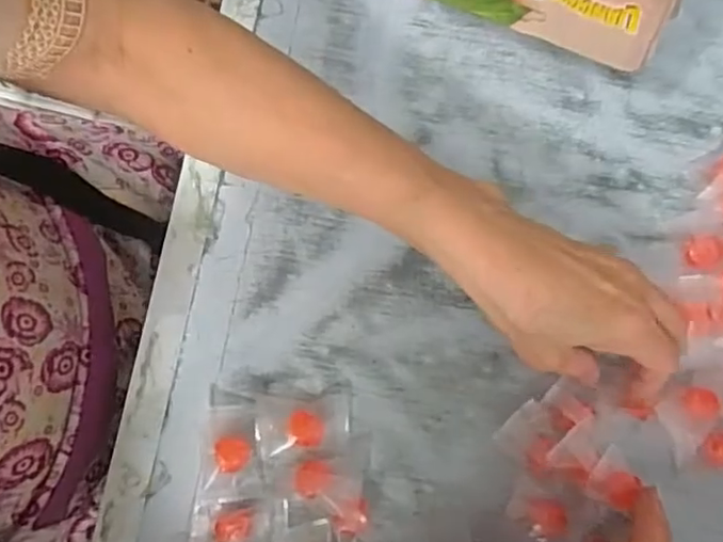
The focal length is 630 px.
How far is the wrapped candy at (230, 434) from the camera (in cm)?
36.4
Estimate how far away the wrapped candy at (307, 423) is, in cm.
36.9
